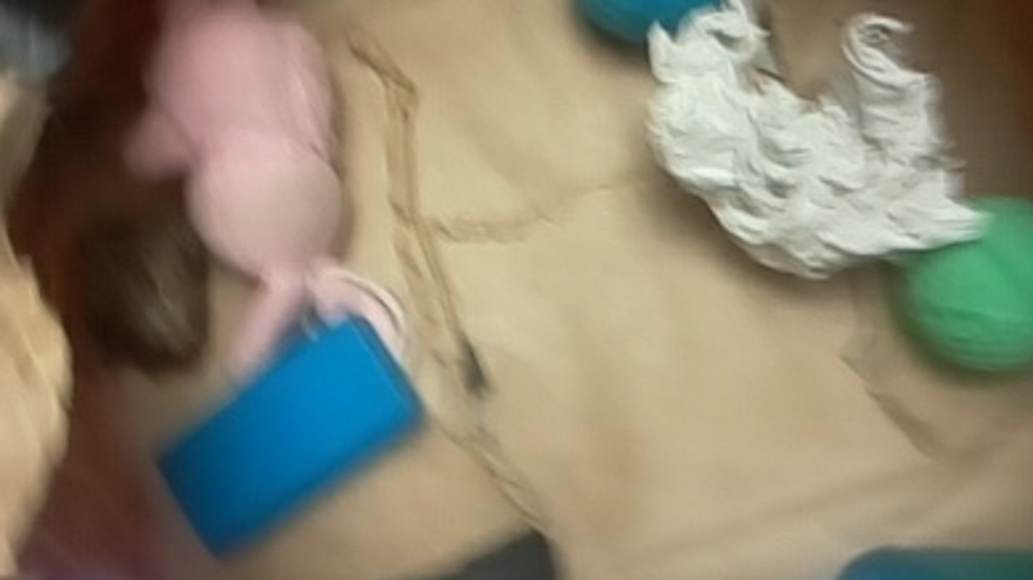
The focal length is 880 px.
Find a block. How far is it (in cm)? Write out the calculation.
Position in the image: (292, 430)
Opposite edges: (181, 504), (393, 358)
Span in the image = sqrt((393 - 181)^2 + (504 - 358)^2) = 257 px
Actual span: about 6.0 cm
Distance from the camera = focal length * actual span / span in the image = 880 * 6.0 / 257 = 20.5 cm
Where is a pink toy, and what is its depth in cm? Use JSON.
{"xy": [247, 139], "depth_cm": 18.9}
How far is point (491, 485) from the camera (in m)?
0.206
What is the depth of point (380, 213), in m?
0.212
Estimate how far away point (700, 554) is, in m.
0.201
